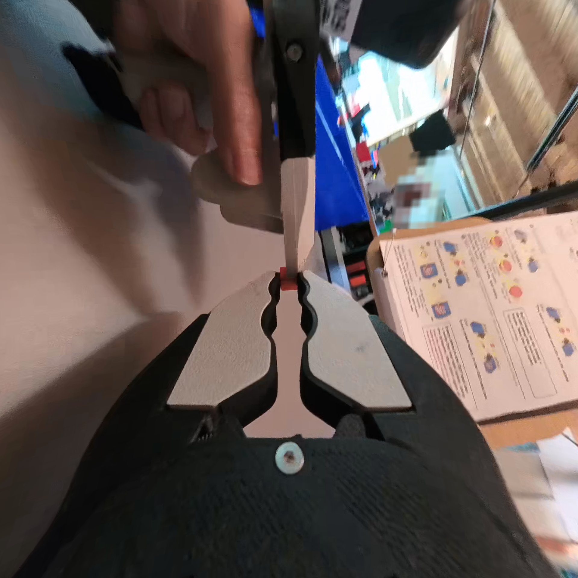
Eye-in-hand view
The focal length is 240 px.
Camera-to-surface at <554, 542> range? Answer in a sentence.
From where the picture was taken, the surface at <554, 542> is about 427.4 cm away.
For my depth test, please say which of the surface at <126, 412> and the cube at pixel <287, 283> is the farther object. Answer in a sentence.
Of the pair the surface at <126, 412> and the cube at pixel <287, 283>, the one farther out is the cube at pixel <287, 283>.
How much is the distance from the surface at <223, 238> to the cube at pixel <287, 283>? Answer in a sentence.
The 3D distance between the surface at <223, 238> and the cube at pixel <287, 283> comes to 11.1 cm.
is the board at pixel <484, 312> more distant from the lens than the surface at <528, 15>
no
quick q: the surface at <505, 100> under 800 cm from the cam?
yes
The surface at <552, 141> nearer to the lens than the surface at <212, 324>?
no
